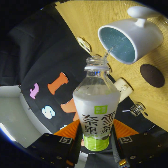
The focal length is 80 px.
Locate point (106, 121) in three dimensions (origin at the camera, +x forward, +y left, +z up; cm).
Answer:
(8.0, -2.6, -5.3)

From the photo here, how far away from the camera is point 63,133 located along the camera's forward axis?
83mm

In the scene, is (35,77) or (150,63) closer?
(150,63)

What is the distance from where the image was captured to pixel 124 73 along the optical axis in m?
0.324

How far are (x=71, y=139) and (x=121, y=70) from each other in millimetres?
356

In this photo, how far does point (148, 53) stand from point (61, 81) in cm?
80.9

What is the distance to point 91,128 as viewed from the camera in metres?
0.086

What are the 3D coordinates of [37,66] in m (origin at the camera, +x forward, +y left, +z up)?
(0.938, 0.682, 0.281)

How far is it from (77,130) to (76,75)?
2.330 feet

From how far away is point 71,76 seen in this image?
2.591 ft

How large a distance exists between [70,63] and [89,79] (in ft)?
2.524

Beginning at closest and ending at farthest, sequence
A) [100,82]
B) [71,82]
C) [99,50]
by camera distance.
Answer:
1. [100,82]
2. [99,50]
3. [71,82]

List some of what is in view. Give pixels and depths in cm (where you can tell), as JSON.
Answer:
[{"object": "oval tag", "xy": [84, 44]}, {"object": "clear plastic bottle", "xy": [96, 105]}, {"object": "thin stream", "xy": [108, 51]}, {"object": "small cream box", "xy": [123, 89], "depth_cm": 35.2}, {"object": "round dark brown coaster", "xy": [152, 75], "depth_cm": 14.3}, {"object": "small wire clip", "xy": [136, 109]}]

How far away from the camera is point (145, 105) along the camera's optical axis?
33.2cm

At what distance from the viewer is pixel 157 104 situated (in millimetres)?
185

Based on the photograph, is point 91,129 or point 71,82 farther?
point 71,82

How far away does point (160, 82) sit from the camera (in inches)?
4.81

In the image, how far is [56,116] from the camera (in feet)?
2.763
